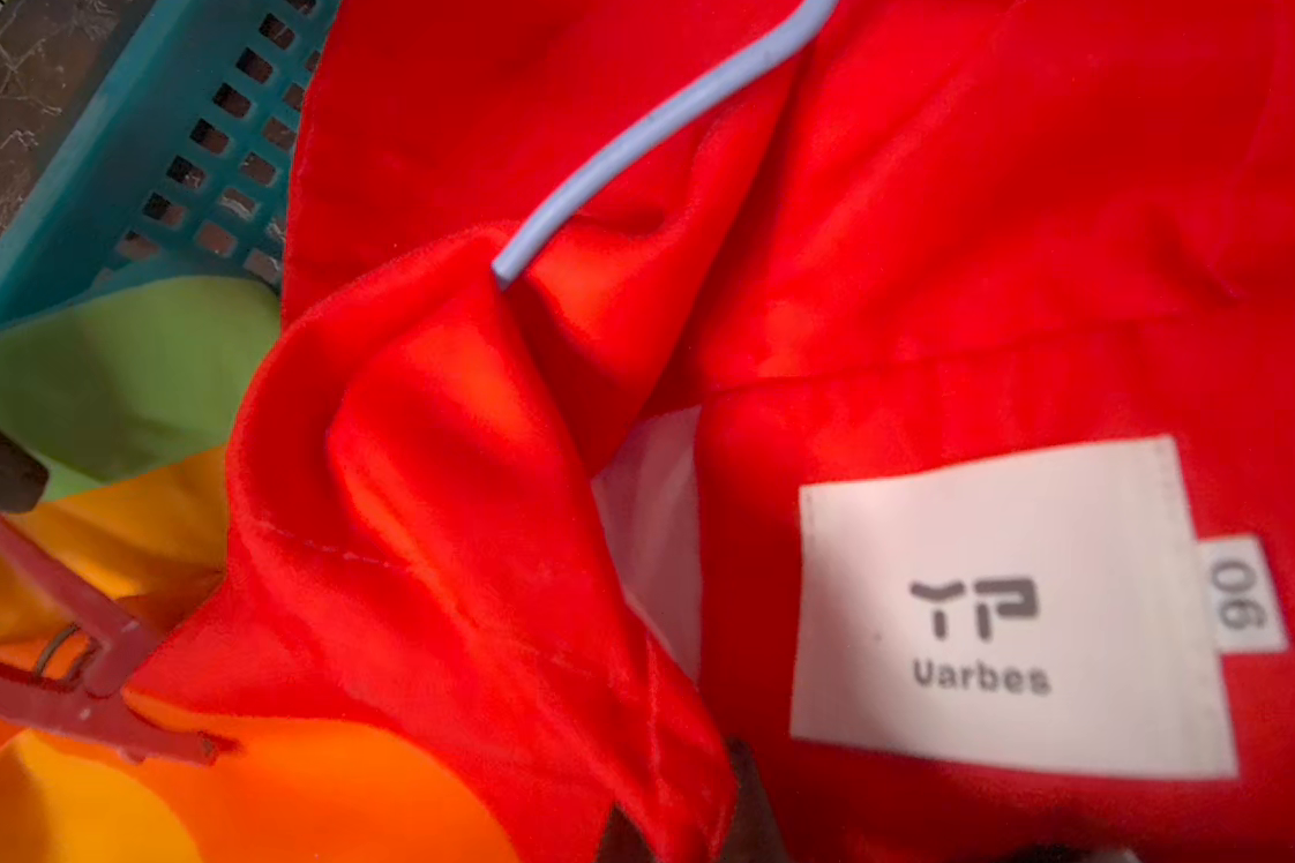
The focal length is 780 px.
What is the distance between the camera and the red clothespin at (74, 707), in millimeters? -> Depth: 127 mm.
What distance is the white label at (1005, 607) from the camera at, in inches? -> Looks like 4.0 in.
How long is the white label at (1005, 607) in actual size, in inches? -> About 2.0 in, I think.
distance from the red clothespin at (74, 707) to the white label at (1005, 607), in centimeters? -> I'd say 14.5 cm.
